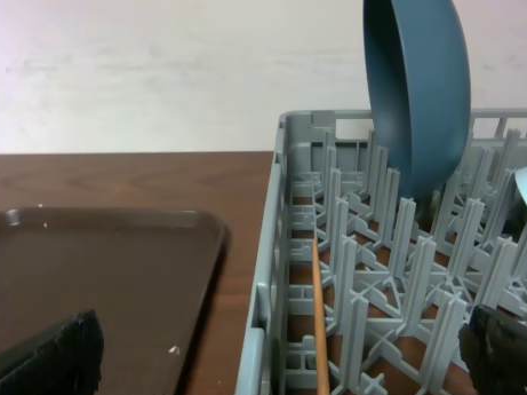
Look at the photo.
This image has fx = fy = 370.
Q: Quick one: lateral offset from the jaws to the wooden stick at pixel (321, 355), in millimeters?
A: right by 30 mm
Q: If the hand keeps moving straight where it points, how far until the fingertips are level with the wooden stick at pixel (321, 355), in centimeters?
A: 12 cm
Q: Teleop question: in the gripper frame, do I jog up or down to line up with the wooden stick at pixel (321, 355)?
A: down
